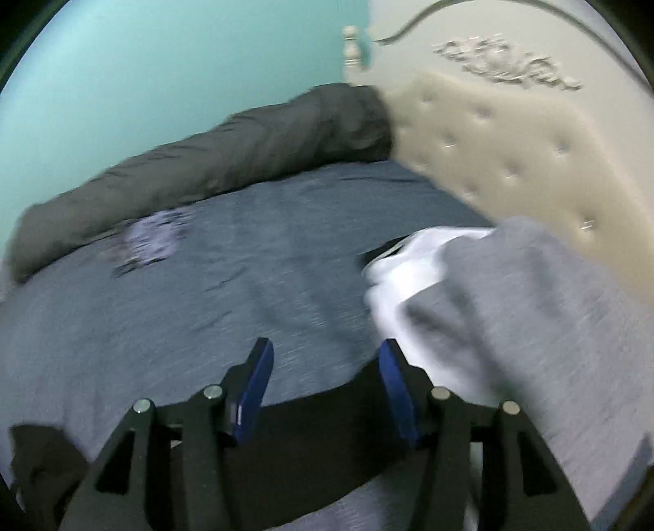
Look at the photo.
distance from camera to the spot at pixel (339, 493)? Answer in inches. Answer: 7.8 in
How far away from the viewer does the spot at pixel (354, 130) sit? Answer in inches. Answer: 25.3 in
How far does the spot at pixel (323, 325) lie from the point of view of this shot? Answer in inches. Answer: 14.6 in
What is the distance between the camera and the spot at pixel (407, 287)? Answer in inches. Answer: 10.0 in
Let me know the depth of the spot at pixel (166, 337). Answer in inches. Answer: 14.4 in
